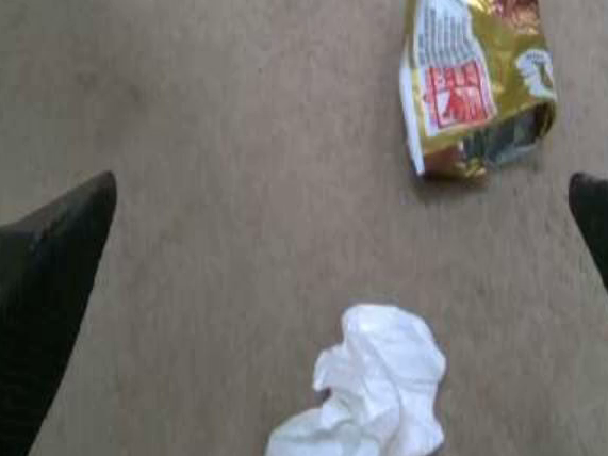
For this image, determine the depth of pixel x=492, y=343. I need it in cm. Format: JSON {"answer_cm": 24.4}
Point to a gold wrapper, then give the depth in cm. Format: JSON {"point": [474, 10], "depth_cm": 27.6}
Is a crumpled white tissue visible? Format: JSON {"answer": true}
